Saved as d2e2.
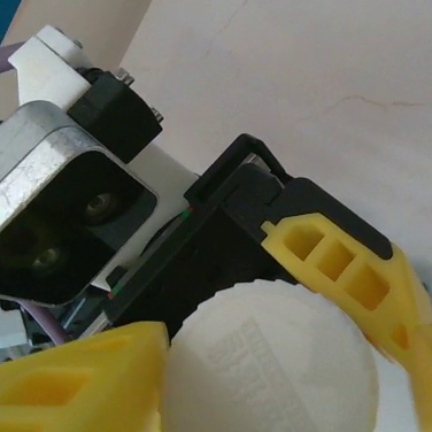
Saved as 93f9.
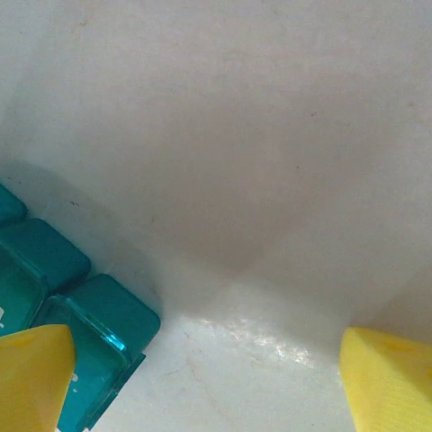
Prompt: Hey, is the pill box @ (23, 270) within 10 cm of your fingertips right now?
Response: Yes.

